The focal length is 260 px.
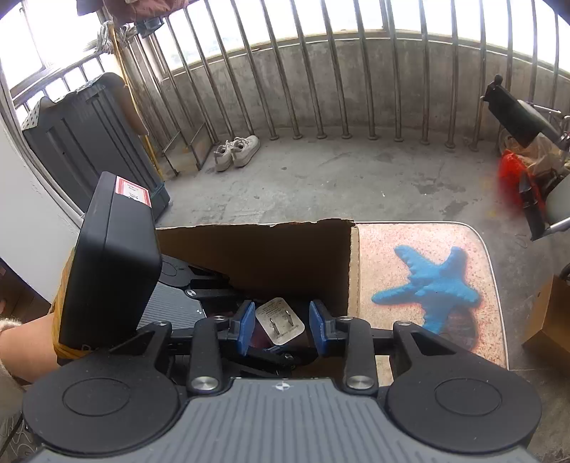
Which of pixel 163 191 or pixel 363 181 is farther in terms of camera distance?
pixel 163 191

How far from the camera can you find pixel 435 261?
256 mm

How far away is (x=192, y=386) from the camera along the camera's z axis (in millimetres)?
53

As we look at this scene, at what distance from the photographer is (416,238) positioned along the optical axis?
28.2 cm

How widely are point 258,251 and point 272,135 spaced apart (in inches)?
57.06

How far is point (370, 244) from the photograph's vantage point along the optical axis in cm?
29.2

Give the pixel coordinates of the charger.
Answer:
(280, 320)

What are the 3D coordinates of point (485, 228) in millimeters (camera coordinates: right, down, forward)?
(752, -41, 765)

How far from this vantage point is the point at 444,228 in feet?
0.916

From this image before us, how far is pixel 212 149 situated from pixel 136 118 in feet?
2.231

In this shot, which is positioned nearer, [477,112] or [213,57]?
[477,112]

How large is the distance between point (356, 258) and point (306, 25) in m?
1.329

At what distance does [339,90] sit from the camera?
3.934 feet

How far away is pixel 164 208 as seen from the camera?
132.8 cm

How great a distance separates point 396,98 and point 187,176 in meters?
1.263

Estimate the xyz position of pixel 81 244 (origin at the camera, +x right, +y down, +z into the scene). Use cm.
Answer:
(-6.4, 0.1, 6.7)

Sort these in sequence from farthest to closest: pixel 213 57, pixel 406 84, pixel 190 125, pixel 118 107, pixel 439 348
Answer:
pixel 190 125, pixel 213 57, pixel 406 84, pixel 118 107, pixel 439 348

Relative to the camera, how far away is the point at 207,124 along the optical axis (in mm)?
1581

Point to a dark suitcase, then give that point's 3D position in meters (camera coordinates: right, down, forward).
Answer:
(89, 135), at (-0.787, -0.424, 0.801)
